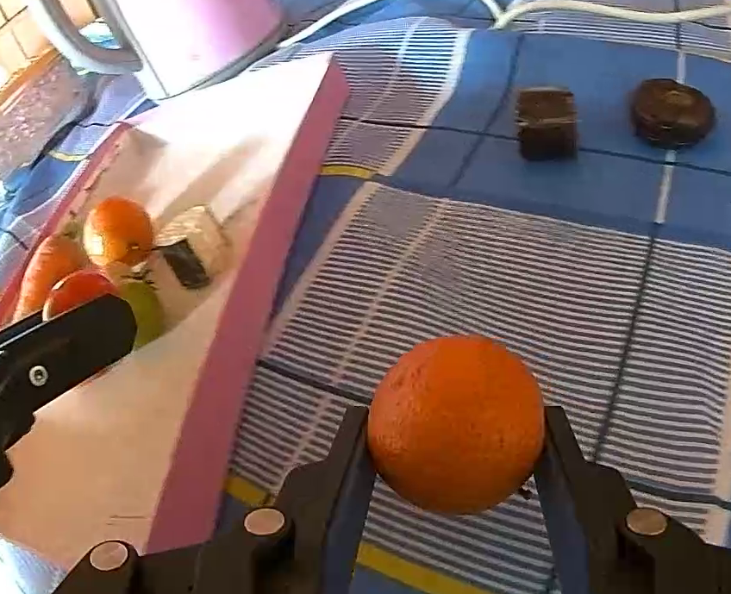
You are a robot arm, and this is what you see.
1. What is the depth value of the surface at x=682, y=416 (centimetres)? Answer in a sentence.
Measured from the camera, the surface at x=682, y=416 is 13.8 cm away.
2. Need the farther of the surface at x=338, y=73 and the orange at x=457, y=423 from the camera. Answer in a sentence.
Of the two, the surface at x=338, y=73 and the orange at x=457, y=423, the farther is the surface at x=338, y=73.
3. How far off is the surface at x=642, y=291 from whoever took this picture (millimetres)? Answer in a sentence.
The distance from the camera to the surface at x=642, y=291 is 170 mm.
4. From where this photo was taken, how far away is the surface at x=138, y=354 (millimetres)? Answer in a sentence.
Along the camera's viewing axis, the surface at x=138, y=354 is 228 mm out.
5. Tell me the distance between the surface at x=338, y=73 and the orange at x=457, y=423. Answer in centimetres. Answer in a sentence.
The segment joining the surface at x=338, y=73 and the orange at x=457, y=423 has a length of 25.7 cm.
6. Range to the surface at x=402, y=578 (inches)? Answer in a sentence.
The surface at x=402, y=578 has a depth from the camera of 5.4 in.
